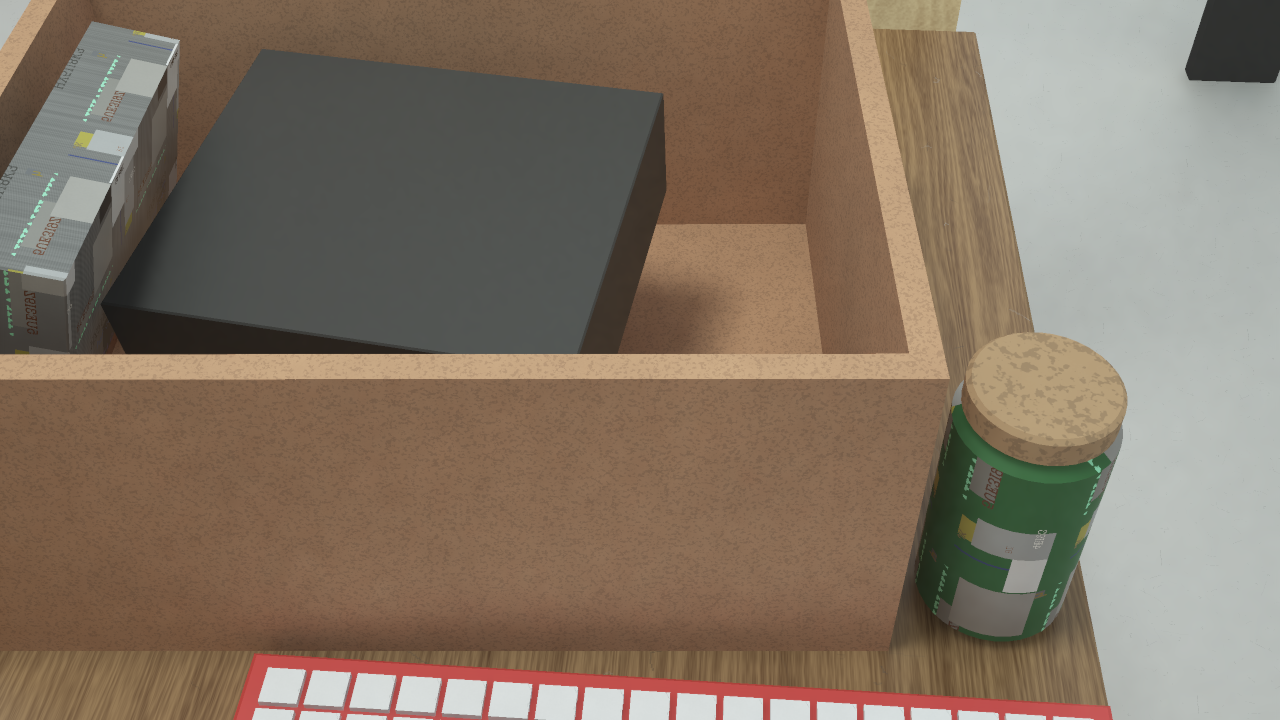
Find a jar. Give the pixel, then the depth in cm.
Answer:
[1018, 484], 51.7 cm

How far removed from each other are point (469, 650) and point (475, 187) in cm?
20.2

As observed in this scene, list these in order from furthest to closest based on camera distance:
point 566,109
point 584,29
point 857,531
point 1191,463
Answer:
point 1191,463, point 584,29, point 566,109, point 857,531

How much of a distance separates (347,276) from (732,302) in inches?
9.79

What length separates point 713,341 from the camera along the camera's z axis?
0.724 m

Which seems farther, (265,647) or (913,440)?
(265,647)

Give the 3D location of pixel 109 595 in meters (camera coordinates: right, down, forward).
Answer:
(-0.220, 0.098, 0.564)

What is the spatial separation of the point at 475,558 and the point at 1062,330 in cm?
157.6

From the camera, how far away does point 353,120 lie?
0.631 metres

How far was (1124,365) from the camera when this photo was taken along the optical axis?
1913 millimetres

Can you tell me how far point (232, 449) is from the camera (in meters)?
0.499

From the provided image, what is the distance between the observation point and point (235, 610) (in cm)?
57.1

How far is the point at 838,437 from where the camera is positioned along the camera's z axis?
0.493m

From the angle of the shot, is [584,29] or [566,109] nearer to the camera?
[566,109]

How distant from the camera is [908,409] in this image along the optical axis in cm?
48.2

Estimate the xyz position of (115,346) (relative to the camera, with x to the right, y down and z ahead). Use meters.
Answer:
(-0.279, -0.007, 0.723)

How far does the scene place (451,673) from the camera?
0.568 meters

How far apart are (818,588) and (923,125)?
0.406 metres
